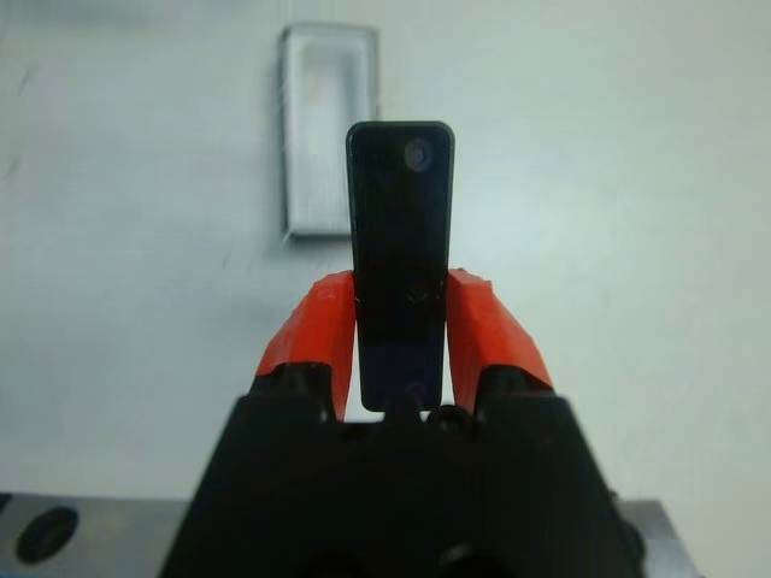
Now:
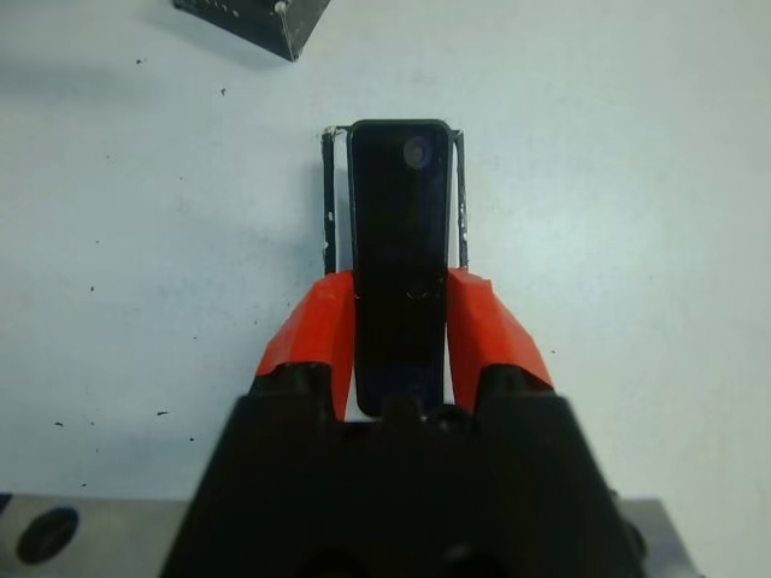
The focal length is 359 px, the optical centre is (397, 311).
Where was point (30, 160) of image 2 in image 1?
[67, 66]
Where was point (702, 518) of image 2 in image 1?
[567, 326]
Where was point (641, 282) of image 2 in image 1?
[517, 158]
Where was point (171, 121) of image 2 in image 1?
[170, 38]
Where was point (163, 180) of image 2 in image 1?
[164, 79]
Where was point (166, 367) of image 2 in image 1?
[171, 209]
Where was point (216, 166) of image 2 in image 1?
[203, 70]
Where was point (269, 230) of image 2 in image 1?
[242, 115]
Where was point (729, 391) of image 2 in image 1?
[585, 238]
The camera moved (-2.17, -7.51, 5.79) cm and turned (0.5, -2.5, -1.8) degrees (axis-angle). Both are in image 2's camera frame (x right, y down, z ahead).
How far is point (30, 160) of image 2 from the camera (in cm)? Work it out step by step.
In image 1: (67, 66)
Lens distortion: too large to triangulate
Depth ≈ 13.1 cm
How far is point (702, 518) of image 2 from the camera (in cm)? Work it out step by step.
In image 1: (567, 326)
Lens distortion: too large to triangulate
Depth ≈ 15.2 cm
